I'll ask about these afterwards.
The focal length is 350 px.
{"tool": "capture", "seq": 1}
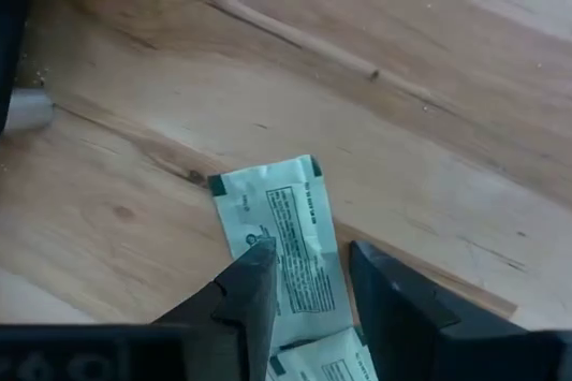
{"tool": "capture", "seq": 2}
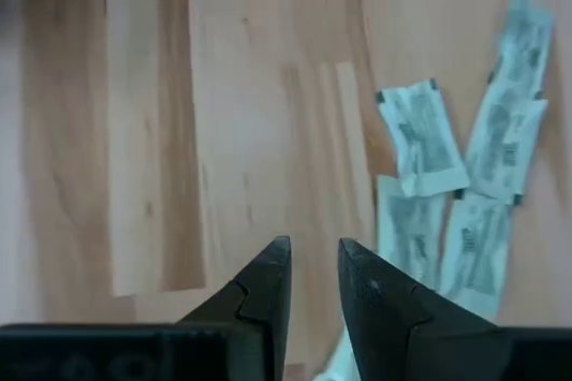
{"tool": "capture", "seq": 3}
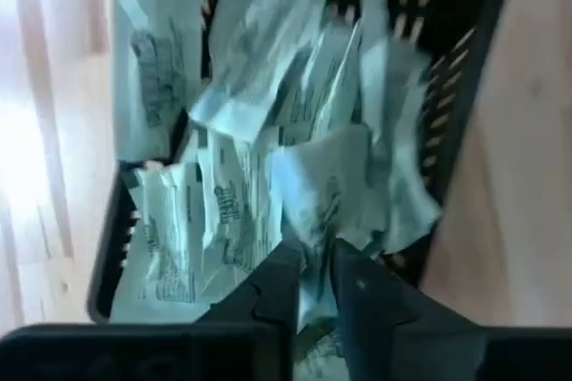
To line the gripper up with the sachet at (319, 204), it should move 0.000 m to the left and 0.017 m up.
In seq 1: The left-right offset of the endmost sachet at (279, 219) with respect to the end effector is 0.012 m to the left.
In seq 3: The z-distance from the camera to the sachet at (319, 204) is 0.105 m.
